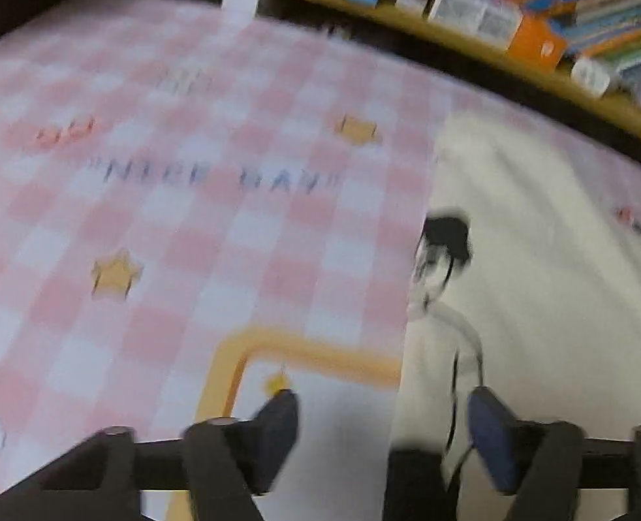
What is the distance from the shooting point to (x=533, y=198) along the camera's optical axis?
27.8 centimetres

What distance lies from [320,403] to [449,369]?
62 millimetres

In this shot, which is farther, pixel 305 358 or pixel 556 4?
pixel 556 4

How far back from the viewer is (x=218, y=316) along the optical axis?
0.223 metres

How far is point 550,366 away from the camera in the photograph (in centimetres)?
21.3

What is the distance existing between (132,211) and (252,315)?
0.092m

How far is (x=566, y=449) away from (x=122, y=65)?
0.388m

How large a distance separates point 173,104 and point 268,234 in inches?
5.42

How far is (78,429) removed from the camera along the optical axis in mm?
173

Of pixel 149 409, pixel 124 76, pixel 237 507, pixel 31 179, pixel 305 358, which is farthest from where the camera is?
pixel 124 76

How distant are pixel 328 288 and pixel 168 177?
117mm

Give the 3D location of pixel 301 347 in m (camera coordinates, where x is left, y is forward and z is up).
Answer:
(0.009, 0.221, -0.039)

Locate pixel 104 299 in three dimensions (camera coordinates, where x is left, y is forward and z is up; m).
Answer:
(0.103, 0.215, -0.017)

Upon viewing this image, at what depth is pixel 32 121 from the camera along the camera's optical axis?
0.286 meters

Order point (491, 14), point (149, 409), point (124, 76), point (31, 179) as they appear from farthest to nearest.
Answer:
point (491, 14), point (124, 76), point (31, 179), point (149, 409)

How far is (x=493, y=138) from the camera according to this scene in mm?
311

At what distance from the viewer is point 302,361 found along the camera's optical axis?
8.51 inches

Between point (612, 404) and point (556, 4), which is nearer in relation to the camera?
point (612, 404)

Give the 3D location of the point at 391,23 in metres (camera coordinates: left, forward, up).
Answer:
(-0.065, 0.441, 0.236)

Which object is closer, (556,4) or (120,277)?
(120,277)

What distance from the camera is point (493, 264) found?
9.56 inches

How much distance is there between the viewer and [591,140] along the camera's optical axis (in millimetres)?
468

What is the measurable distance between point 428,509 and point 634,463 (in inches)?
4.84
